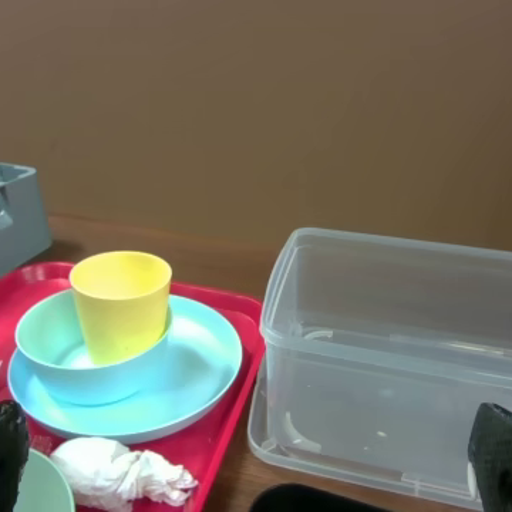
Distance from the fingertips to the mint-green bowl seen at (43, 474): eight inches.
Aiming the tool tip at the white napkin seen at (115, 475) without moving forward requires three inches to the left and six inches down.
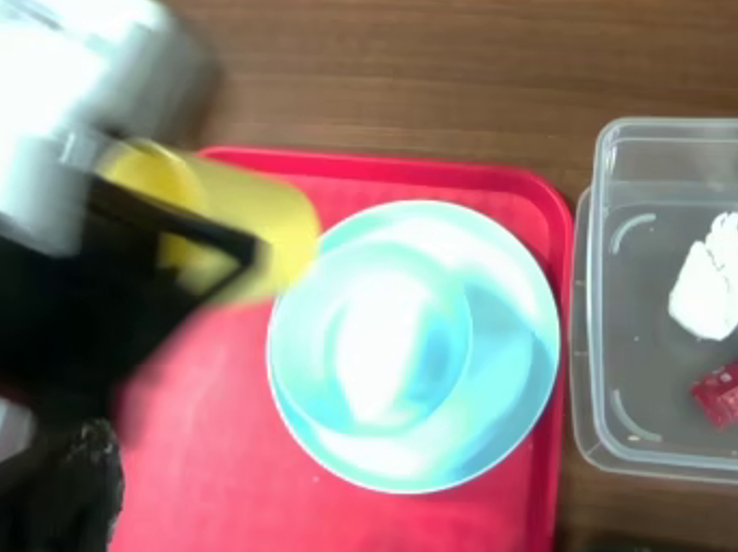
Distance from the fingertips to the red tray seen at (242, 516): fifteen inches.
